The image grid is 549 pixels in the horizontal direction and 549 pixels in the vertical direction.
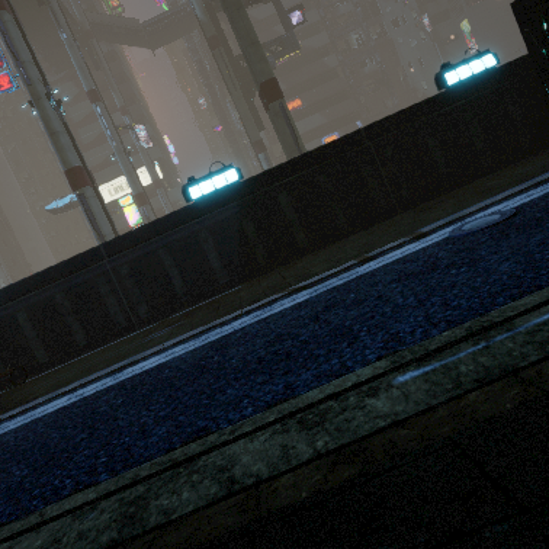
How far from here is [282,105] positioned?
855 inches

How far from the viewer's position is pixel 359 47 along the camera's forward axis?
206 feet

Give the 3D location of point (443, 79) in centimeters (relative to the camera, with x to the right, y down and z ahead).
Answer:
(349, -408, 987)

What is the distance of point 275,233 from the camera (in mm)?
9718

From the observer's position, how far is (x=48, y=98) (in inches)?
855

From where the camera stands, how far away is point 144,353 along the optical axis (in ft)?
21.7

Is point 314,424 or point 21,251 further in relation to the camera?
point 21,251

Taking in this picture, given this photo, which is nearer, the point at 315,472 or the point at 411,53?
the point at 315,472

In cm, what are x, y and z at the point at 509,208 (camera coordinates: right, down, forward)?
(284, -81, 586)

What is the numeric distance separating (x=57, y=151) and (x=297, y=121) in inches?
1689

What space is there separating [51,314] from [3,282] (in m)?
63.2

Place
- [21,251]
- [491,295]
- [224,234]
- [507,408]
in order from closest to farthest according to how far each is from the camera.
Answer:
[507,408] < [491,295] < [224,234] < [21,251]

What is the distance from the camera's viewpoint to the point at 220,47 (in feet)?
121

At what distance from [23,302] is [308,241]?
6.09 m

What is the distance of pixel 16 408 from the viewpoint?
6770 millimetres

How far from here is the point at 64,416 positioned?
16.5 ft

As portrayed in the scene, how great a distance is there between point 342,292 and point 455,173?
6041 mm

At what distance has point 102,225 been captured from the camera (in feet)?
73.1

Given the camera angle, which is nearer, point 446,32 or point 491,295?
point 491,295

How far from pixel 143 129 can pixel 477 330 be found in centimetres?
6331

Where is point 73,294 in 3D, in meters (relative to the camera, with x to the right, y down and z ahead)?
(-4.23, 0.41, 9.47)

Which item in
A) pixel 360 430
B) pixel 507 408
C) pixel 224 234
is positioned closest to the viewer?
pixel 507 408

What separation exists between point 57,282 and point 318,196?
18.8 ft
